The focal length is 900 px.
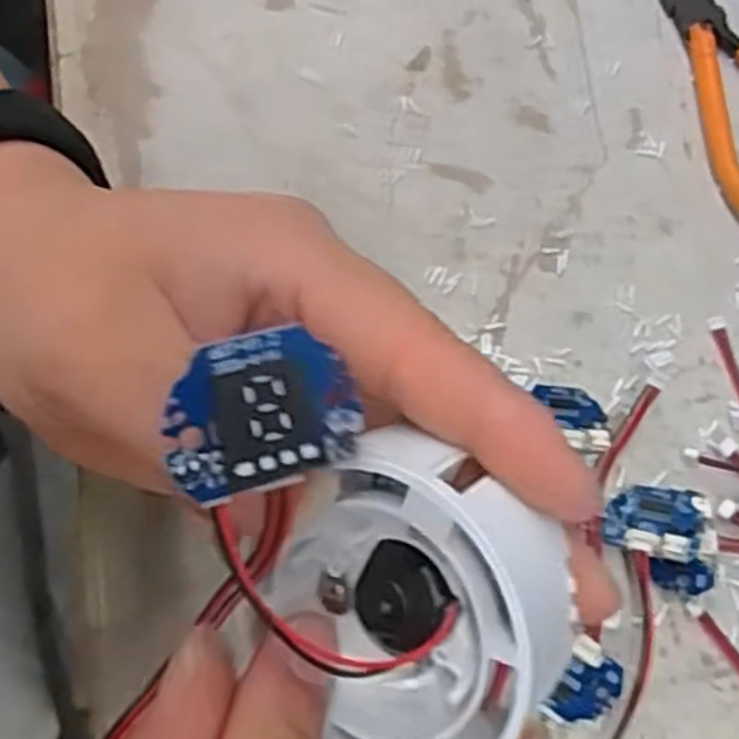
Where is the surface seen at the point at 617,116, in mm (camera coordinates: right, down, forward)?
(94, -96, 323)

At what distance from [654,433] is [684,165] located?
0.10m

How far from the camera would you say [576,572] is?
0.16 metres

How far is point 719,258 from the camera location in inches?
12.10

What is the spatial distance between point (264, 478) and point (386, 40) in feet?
0.81

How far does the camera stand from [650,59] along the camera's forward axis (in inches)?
12.96

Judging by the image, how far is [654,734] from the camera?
0.890 ft

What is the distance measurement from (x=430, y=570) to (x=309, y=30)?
0.25m

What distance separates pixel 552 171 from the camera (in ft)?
1.04

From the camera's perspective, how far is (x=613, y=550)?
27.8 cm

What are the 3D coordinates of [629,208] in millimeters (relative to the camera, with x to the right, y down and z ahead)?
(94, -58, 314)

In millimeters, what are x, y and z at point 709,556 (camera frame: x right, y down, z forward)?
(98, 52, 270)

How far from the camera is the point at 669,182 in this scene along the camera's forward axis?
31.6cm

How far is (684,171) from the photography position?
0.32m

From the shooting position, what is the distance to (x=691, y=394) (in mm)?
295

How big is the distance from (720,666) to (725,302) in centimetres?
11.1
